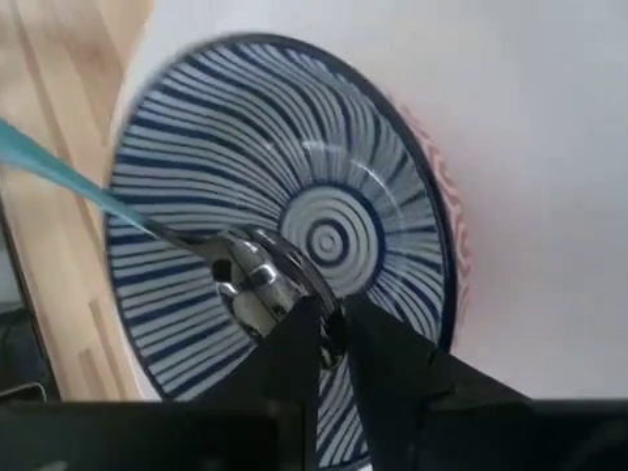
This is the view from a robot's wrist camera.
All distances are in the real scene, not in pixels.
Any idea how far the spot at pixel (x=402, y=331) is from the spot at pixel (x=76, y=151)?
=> About 29.4 centimeters.
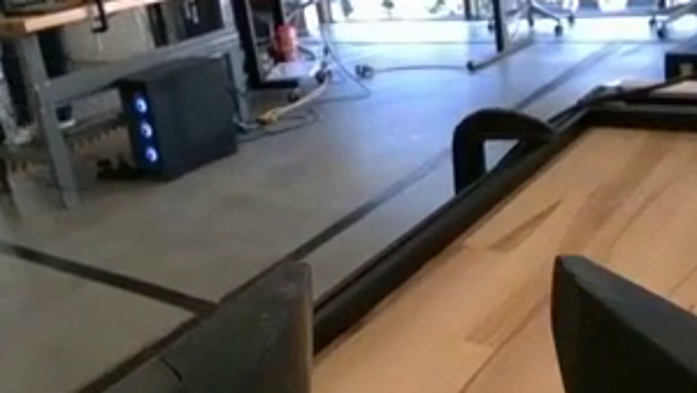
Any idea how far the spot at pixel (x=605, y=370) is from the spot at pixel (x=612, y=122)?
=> About 74.3 centimeters.
